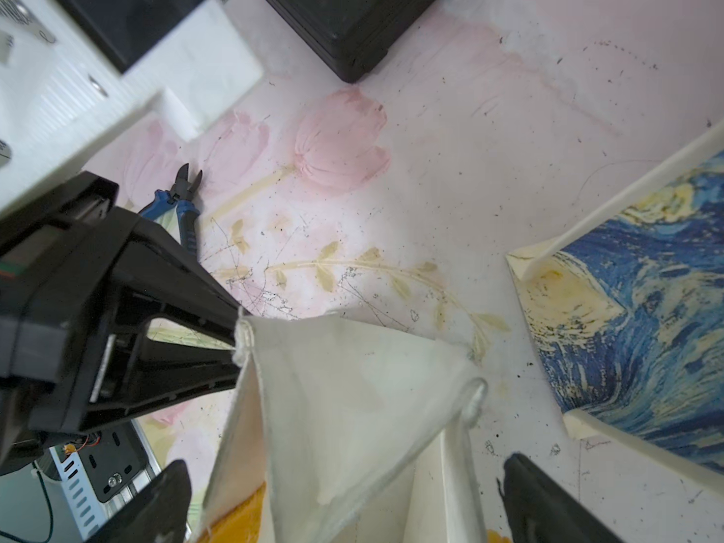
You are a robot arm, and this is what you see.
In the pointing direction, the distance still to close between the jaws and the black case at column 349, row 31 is 0.30 m.
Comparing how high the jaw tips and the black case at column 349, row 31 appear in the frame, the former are lower.
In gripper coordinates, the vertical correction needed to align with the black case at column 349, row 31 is 0.15 m up.
